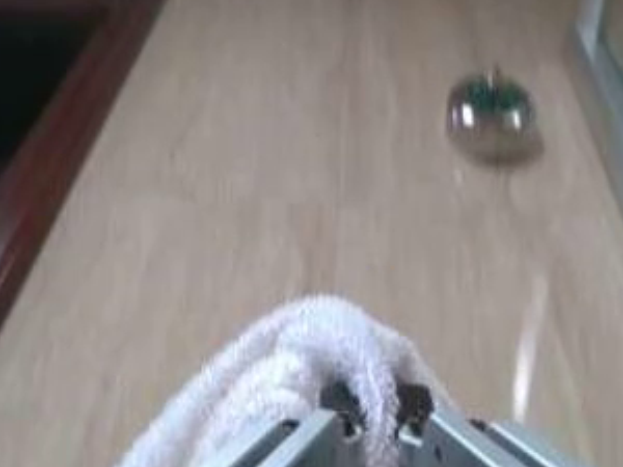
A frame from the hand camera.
Work out which of the spot at pixel x=408, y=15 and the spot at pixel x=476, y=270 is closer to the camera. Answer: The spot at pixel x=476, y=270.
Identify whichever of the spot at pixel x=416, y=210 and the spot at pixel x=289, y=44 lies farther from the camera. Answer: The spot at pixel x=289, y=44.
What's the range from the camera to the spot at pixel x=73, y=297, in inches? Answer: 21.5 inches.
Say whether the spot at pixel x=455, y=81 is located less than 40 inches from the camera that shot this. Answer yes or no. Answer: Yes.
So how far is the spot at pixel x=73, y=297 from the spot at pixel x=439, y=272, in inches? Answer: 11.6 inches.
